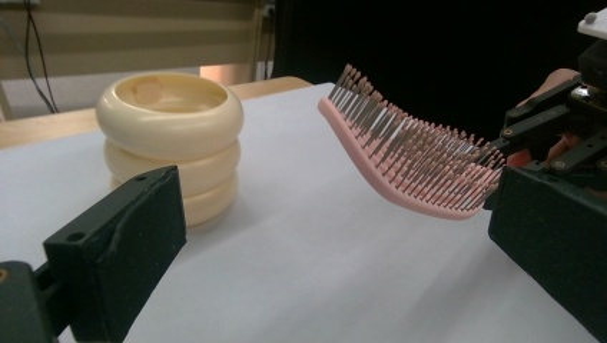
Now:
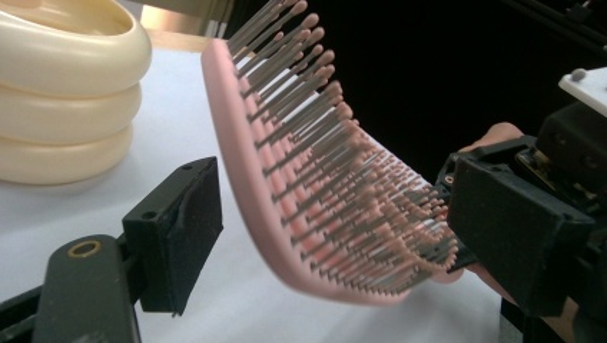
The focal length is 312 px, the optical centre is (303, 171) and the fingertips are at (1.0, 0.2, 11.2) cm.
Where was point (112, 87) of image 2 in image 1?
[220, 145]
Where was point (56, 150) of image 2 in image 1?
[191, 199]
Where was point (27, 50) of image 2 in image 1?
[164, 132]
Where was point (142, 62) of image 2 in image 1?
[239, 120]
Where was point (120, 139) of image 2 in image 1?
[231, 183]
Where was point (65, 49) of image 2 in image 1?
[187, 125]
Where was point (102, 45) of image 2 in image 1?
[211, 115]
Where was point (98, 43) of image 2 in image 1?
[208, 115]
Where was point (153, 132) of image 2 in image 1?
[248, 172]
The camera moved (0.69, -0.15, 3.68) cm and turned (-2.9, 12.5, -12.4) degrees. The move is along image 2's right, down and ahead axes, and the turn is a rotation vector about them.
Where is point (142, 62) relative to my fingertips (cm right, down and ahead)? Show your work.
Same point in image 1: (239, 120)
Lens distortion: small
Corrected for the turn = (239, 120) rotated by (2.9, -12.5, 12.4) degrees = (179, 78)
Disparity in x = 179 - 142 = 37 px
Pixels from centre = 179 - 303 = -124 px
Depth = (focal length * move right - pixels from centre * move ahead) / disparity = (312 * 0.69 - (-124) * 3.68) / 37 = (215.28 - (-456.32)) / 37 = 671.6 / 37 = 18.2 cm
Right of the camera = (x - centre x) * depth / focal length = (142 - 303) * 18.2 / 312 = -9.4 cm
Down from the camera = (y - centre y) * depth / focal length = (62 - 171) * 18.2 / 312 = -6.4 cm
From the fingertips = (right, down, depth) - fingertips = (-9.4, -6.4, 18.2) - (1.0, 0.2, 11.2) = (-10.4, -6.6, 7.0) cm
Would closing now pinch that exact spot? no
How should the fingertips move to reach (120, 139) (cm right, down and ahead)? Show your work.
Same point in image 1: (231, 183)
Lens distortion: small
Corrected for the turn = (231, 183) rotated by (2.9, -12.5, 12.4) degrees = (155, 143)
Disparity in x = 155 - 120 = 35 px
Pixels from centre = 155 - 303 = -148 px
Depth = (focal length * move right - pixels from centre * move ahead) / disparity = (312 * 0.69 - (-148) * 3.68) / 35 = (215.28 - (-544.64)) / 35 = 759.92 / 35 = 21.7 cm
Right of the camera = (x - centre x) * depth / focal length = (120 - 303) * 21.7 / 312 = -12.7 cm
Down from the camera = (y - centre y) * depth / focal length = (139 - 171) * 21.7 / 312 = -2.2 cm
From the fingertips = (right, down, depth) - fingertips = (-12.7, -2.2, 21.7) - (1.0, 0.2, 11.2) = (-13.7, -2.4, 10.5) cm
Would closing now pinch that exact spot? no
